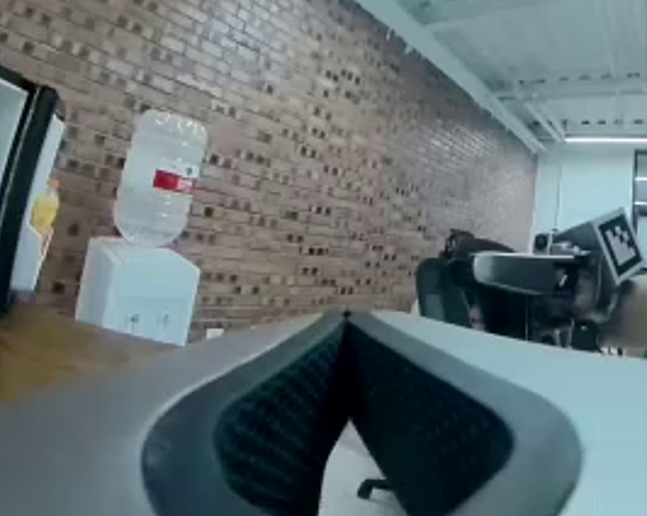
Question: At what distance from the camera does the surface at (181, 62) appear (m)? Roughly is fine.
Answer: around 1.4 metres

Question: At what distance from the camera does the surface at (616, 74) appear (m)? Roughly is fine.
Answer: around 2.7 metres

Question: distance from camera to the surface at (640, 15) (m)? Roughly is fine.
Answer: around 1.8 metres

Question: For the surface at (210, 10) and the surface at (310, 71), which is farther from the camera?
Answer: the surface at (310, 71)

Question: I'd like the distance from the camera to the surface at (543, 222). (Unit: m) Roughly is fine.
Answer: around 4.8 metres

